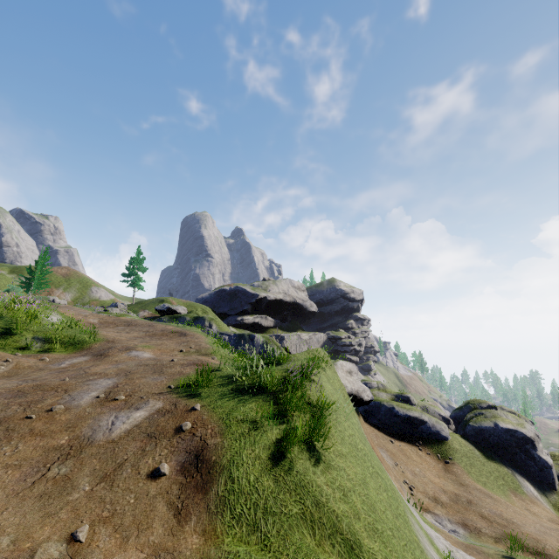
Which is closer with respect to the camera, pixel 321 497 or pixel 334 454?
pixel 321 497

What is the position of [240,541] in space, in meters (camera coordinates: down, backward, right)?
(4.25, -4.53, -0.63)

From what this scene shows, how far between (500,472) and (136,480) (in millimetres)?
25368

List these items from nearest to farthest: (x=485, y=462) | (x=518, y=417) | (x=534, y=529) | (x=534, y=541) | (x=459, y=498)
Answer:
(x=534, y=541)
(x=534, y=529)
(x=459, y=498)
(x=485, y=462)
(x=518, y=417)

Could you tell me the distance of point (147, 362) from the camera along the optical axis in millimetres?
11680

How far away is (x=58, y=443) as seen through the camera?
575 centimetres

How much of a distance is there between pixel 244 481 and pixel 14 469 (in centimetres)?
406

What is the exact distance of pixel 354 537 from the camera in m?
5.25

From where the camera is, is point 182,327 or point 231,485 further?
point 182,327

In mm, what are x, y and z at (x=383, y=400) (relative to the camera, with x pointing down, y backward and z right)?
(9880, -22828, 8454)

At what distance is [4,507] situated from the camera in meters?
4.23

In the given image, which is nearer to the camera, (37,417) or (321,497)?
(321,497)

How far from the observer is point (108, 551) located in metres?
3.92

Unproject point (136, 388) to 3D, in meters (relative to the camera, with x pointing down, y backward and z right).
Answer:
(3.33, -8.55, -4.37)

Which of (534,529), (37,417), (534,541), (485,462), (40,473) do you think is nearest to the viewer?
(40,473)

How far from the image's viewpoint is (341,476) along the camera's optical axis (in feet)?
20.8

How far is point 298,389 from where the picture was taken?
28.0 ft

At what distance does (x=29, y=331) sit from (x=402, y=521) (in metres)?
18.9

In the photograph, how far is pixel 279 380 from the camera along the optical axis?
9.11m

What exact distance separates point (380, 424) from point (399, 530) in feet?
55.6

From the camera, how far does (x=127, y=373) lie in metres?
10.1

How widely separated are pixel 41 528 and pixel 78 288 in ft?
216

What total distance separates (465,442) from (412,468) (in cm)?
690
